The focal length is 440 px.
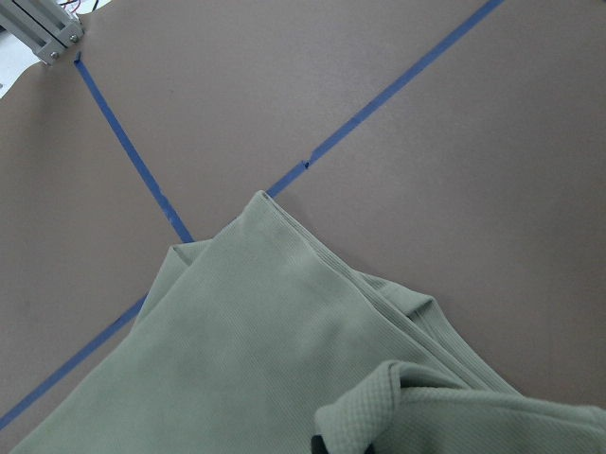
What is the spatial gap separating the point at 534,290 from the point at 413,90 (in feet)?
0.63

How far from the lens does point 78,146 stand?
0.50 metres

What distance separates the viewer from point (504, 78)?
354 millimetres

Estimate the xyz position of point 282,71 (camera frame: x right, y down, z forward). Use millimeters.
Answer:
(-21, -153, 434)

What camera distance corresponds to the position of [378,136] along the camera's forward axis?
0.37 meters

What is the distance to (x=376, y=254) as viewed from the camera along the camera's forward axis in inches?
13.24

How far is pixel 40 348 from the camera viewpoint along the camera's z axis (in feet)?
1.34

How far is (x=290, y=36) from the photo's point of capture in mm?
449

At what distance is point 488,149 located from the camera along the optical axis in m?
0.34

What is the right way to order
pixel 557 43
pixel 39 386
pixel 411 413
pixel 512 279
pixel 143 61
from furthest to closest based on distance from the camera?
pixel 143 61, pixel 39 386, pixel 557 43, pixel 512 279, pixel 411 413

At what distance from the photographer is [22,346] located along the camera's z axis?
16.44 inches

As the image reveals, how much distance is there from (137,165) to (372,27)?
0.891 ft

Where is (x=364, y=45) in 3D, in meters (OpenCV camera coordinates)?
(0.056, -0.170, 0.413)

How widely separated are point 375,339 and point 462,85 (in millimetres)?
220

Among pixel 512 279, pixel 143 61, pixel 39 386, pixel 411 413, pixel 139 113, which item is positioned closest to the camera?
pixel 411 413

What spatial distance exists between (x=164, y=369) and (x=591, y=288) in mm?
319

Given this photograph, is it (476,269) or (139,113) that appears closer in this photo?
(476,269)

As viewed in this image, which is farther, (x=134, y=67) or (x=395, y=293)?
(x=134, y=67)

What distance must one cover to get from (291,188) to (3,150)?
1.329 feet

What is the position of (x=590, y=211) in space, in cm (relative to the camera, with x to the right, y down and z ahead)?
(19.5, -1.0, 29.7)

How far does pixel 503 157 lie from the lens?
331 millimetres

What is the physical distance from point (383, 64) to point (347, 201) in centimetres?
13.7

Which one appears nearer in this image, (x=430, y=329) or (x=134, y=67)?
(x=430, y=329)
